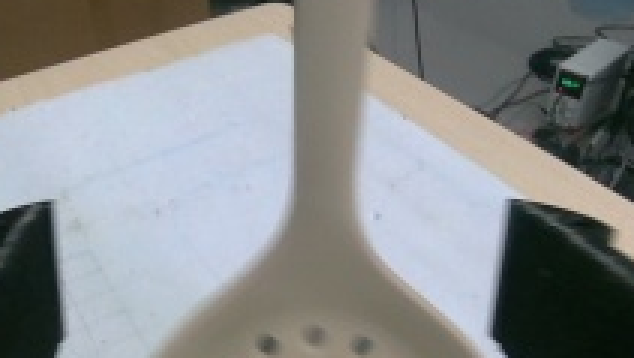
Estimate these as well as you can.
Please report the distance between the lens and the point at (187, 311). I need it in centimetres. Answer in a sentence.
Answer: From the viewpoint of this photo, the point at (187, 311) is 36.1 centimetres away.
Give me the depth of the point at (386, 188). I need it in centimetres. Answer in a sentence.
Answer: The point at (386, 188) sits 45.8 centimetres from the camera.
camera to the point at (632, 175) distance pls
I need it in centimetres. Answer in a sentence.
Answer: Measured from the camera, the point at (632, 175) is 153.6 centimetres away.
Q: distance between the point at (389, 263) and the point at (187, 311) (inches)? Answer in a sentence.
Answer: The distance from the point at (389, 263) to the point at (187, 311) is 4.8 inches.
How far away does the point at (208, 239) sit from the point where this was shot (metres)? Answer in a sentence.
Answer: The distance between the lens and the point at (208, 239) is 0.411 metres.
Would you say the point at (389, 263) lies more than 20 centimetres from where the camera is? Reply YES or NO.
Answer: YES.
